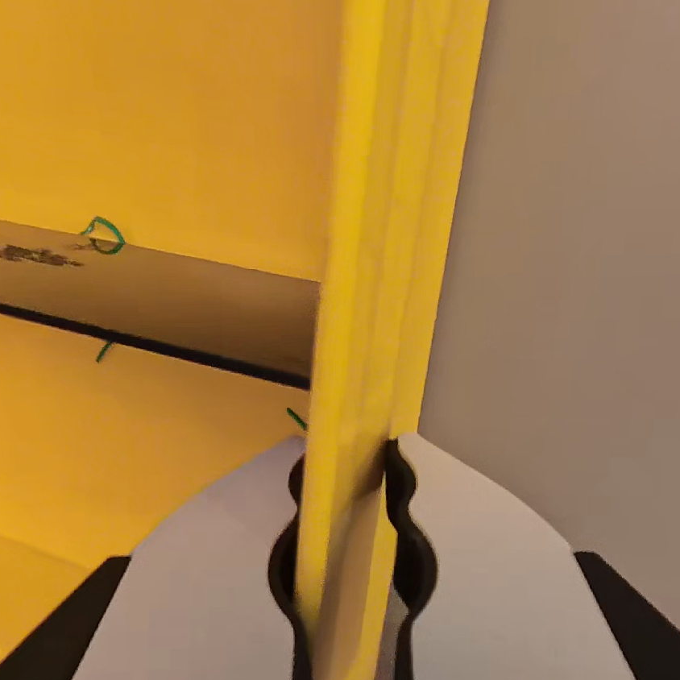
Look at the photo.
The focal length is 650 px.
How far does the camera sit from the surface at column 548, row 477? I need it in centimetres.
It's 17.5 centimetres away.
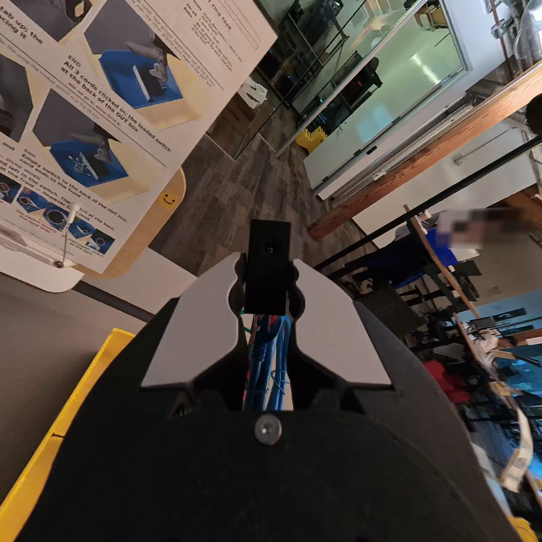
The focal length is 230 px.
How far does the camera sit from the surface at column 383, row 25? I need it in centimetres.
It's 382.7 centimetres away.
